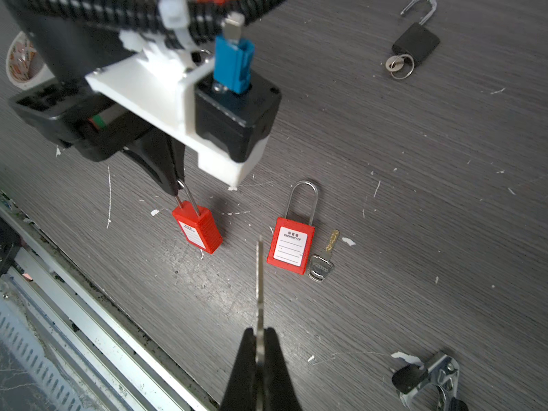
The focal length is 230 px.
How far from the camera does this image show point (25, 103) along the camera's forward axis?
0.117 metres

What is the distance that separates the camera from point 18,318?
0.292m

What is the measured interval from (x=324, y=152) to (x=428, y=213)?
0.113 metres

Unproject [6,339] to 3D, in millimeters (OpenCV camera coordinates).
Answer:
(-369, 172, 292)

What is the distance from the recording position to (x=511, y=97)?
0.753ft

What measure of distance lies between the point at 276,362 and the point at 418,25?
30.7 centimetres

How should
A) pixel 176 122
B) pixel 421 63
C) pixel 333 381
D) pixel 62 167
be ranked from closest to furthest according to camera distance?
pixel 176 122
pixel 333 381
pixel 421 63
pixel 62 167

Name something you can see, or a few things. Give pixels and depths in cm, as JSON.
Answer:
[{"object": "spare key", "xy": [322, 263], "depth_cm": 23.7}, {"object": "hanging padlock", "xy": [198, 231], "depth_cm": 22.2}, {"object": "black padlock", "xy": [415, 40], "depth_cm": 23.9}, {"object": "tabletop", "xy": [443, 213], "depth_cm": 22.7}]

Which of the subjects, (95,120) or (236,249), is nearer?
(95,120)

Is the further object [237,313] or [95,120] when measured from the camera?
[237,313]

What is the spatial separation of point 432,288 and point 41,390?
46.8cm

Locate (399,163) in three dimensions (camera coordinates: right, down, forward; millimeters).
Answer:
(123, -39, 239)

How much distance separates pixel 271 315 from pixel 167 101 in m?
0.210

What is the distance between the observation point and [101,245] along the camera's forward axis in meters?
0.289

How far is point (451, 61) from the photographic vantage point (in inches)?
9.53

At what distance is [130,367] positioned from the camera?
0.261 m

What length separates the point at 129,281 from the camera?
0.904 feet

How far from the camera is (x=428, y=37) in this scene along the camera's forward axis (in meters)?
0.237
